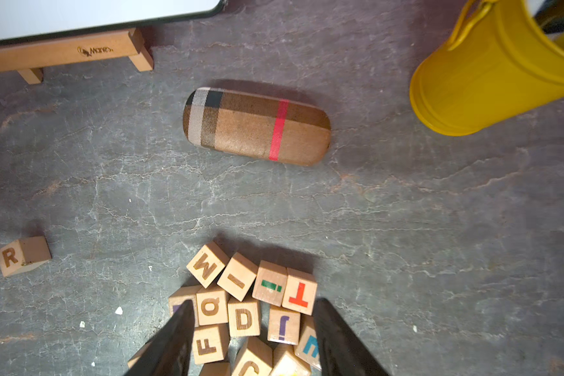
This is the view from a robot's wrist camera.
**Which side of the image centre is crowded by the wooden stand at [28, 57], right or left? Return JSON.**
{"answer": "left"}

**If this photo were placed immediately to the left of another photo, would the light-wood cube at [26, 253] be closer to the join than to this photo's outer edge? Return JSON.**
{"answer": "no"}

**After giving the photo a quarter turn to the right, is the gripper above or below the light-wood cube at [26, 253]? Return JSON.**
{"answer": "below"}

